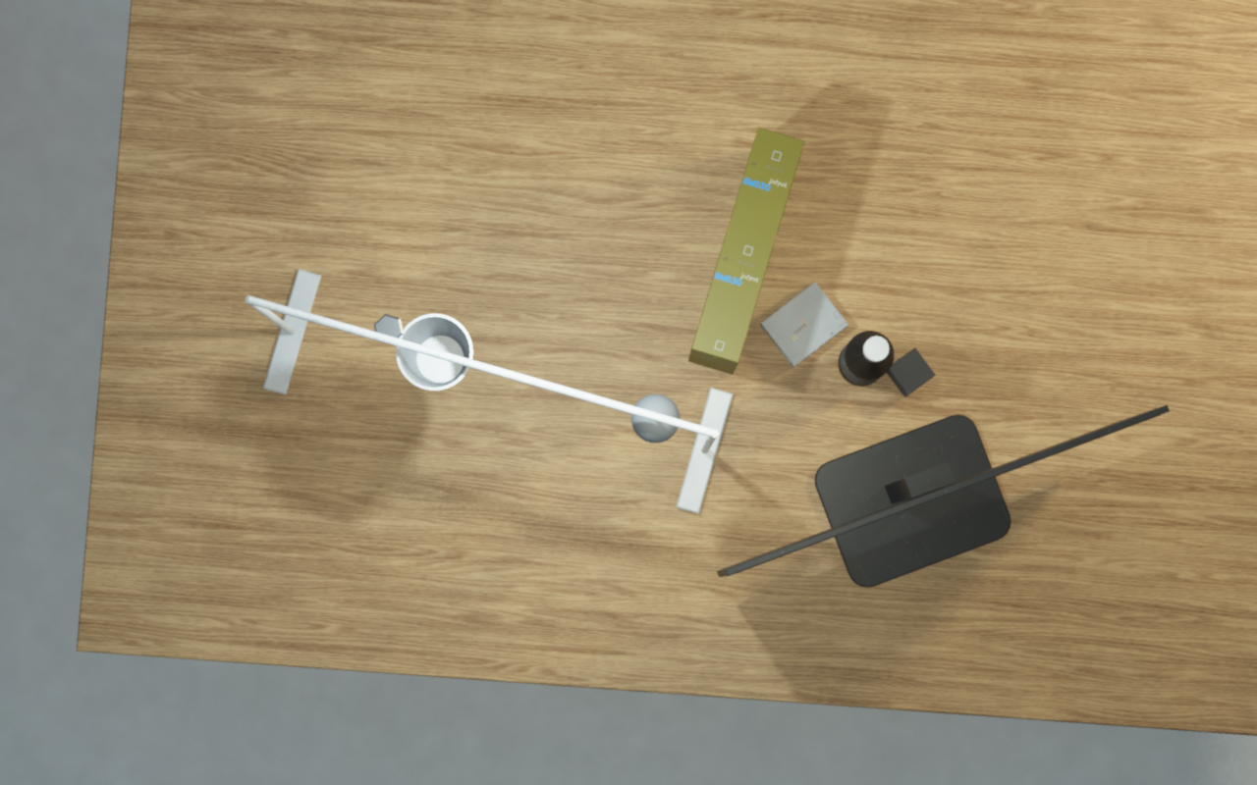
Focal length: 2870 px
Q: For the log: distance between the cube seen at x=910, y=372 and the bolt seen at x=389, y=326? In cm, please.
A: 73 cm
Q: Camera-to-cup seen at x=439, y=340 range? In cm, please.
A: 340 cm
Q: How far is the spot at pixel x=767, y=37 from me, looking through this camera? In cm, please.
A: 372 cm
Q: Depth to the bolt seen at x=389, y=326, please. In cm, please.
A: 330 cm
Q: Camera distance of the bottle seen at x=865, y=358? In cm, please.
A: 349 cm
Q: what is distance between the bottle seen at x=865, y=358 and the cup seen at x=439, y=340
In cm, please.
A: 52 cm
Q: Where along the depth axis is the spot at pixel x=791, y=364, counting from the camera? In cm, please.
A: 369 cm
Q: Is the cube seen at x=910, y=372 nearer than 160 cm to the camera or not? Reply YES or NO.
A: NO
